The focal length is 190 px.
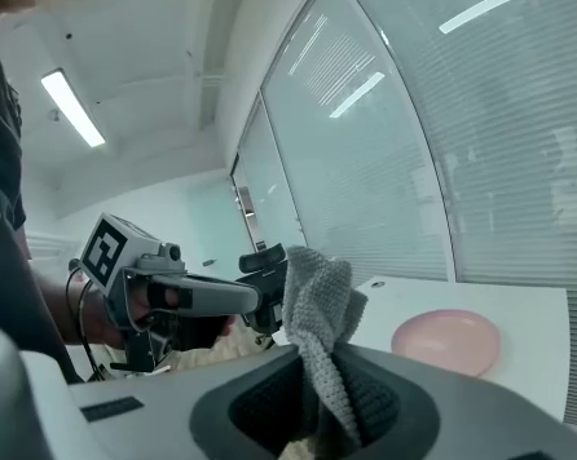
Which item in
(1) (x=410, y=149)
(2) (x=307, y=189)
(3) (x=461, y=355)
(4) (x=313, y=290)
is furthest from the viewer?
(2) (x=307, y=189)

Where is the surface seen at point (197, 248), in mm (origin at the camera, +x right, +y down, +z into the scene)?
(-1379, 268, 2890)

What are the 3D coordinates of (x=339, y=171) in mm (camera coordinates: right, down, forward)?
(261, -312, 983)

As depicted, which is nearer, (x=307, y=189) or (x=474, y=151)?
(x=474, y=151)

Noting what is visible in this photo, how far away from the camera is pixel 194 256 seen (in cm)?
286.4

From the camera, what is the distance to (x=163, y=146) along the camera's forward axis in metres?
2.923

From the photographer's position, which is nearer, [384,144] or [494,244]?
[494,244]

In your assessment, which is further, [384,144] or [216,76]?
[216,76]

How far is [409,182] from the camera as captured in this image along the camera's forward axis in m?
0.650

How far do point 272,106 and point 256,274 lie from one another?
126.9 cm

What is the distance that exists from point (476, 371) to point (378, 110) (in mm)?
894

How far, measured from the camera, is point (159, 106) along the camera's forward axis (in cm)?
245.3

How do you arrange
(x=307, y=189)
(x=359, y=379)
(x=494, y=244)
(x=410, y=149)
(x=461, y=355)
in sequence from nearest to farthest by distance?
(x=359, y=379)
(x=461, y=355)
(x=494, y=244)
(x=410, y=149)
(x=307, y=189)

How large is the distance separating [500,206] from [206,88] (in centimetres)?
341.5

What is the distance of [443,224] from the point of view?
55.1 centimetres

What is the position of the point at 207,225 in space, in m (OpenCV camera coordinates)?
(-1.244, -0.076, 2.984)

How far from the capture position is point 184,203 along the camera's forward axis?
115.20 inches

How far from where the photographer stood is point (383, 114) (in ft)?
2.172

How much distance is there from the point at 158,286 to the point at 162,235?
3.129 meters

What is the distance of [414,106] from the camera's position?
0.538 meters

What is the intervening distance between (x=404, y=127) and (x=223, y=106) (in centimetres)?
272.2

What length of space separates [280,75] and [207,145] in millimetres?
2339

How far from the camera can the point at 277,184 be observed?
1.654 meters
